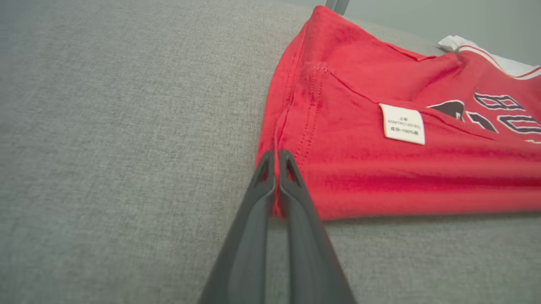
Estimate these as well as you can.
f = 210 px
<question>The point at column 147, row 253 — depth? Use cm. Format: JSON</question>
<answer>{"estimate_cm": 9.0}</answer>
<question>The point at column 389, row 107 — depth? Use cm. Format: JSON</question>
<answer>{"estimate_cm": 14.8}</answer>
<question>The point at column 124, row 175 — depth? Use cm. Format: JSON</question>
<answer>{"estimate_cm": 10.6}</answer>
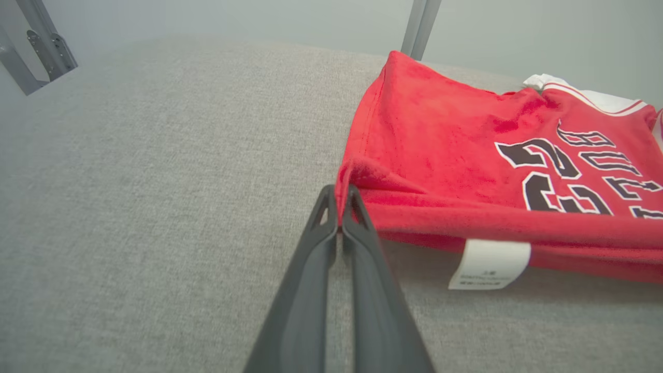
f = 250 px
<question>The point at column 298, row 221 — depth? Use cm. Format: JSON</question>
<answer>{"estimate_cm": 16.0}</answer>
<question>The point at column 336, row 124 — depth? Use cm. Format: JSON</question>
<answer>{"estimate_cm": 23.2}</answer>
<question>The point at column 157, row 258 — depth? Use cm. Format: JSON</question>
<answer>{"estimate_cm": 13.6}</answer>
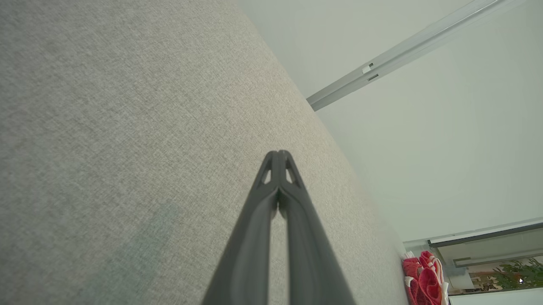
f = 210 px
<question>The point at column 134, row 61 — depth? Use cm. Format: JSON</question>
<answer>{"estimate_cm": 15.4}</answer>
<question>The point at column 404, row 74 — depth? Use cm. Format: JSON</question>
<answer>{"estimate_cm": 64.3}</answer>
<question>The point at column 155, row 133 — depth? Use cm. Format: JSON</question>
<answer>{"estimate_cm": 14.7}</answer>
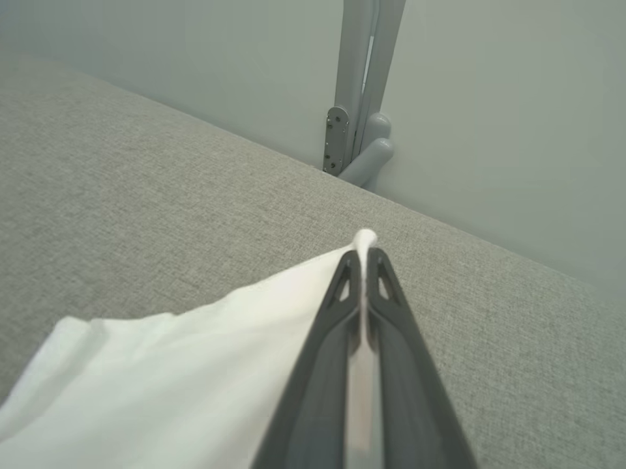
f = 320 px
<question>The point at column 555, row 369 — depth? Use cm. Format: JSON</question>
<answer>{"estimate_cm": 14.5}</answer>
<question>The point at column 585, row 200 — depth? Use cm. Format: JSON</question>
<answer>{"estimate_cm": 40.2}</answer>
<question>The point at column 550, row 337 — depth? Use cm. Format: JSON</question>
<answer>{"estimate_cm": 15.8}</answer>
